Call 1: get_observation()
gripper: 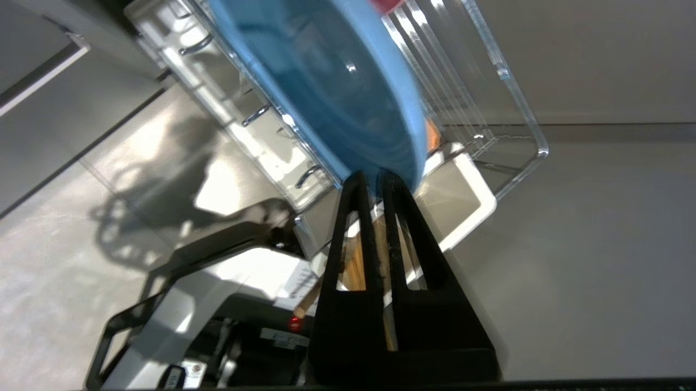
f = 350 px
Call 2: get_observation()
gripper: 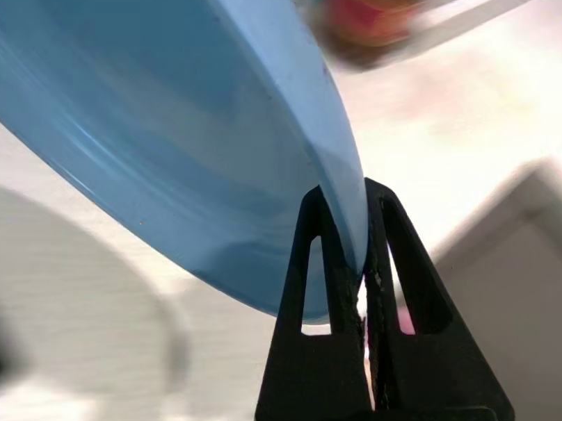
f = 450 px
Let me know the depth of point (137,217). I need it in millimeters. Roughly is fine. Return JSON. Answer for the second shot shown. {"estimate_mm": 231}
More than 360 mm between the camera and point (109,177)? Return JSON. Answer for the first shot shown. {"estimate": true}
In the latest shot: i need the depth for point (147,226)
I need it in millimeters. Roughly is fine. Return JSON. {"estimate_mm": 231}
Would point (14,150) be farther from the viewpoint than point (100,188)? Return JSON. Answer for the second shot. {"estimate": true}
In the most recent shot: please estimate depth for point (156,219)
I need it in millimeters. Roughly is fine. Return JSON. {"estimate_mm": 230}
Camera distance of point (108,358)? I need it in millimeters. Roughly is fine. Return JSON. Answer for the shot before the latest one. {"estimate_mm": 614}
